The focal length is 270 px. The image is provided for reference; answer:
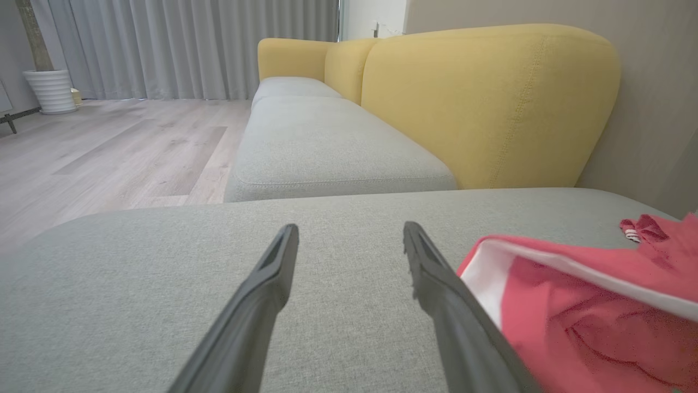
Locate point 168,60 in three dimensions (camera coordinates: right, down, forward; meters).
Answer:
(-2.100, -1.728, 3.010)

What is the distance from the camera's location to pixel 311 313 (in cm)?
22.7

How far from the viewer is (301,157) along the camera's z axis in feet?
2.065

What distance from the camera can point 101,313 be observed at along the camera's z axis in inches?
8.60

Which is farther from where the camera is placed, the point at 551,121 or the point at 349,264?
the point at 551,121

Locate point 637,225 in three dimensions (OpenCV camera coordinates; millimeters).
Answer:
(412, 25, 359)

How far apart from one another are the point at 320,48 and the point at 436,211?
2.629 meters

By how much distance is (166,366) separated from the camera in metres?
0.184

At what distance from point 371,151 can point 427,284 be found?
0.628 meters

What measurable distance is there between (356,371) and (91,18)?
428.3 centimetres

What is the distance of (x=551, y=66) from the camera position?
1.741 feet

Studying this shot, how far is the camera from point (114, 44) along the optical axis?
2808mm

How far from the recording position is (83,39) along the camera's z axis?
8.880ft

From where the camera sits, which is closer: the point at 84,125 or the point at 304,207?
the point at 304,207

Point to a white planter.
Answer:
[52,90]

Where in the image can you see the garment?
[589, 306]

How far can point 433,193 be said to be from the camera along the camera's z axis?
0.472m

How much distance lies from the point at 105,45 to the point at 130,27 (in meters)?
0.343

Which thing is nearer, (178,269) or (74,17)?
(178,269)
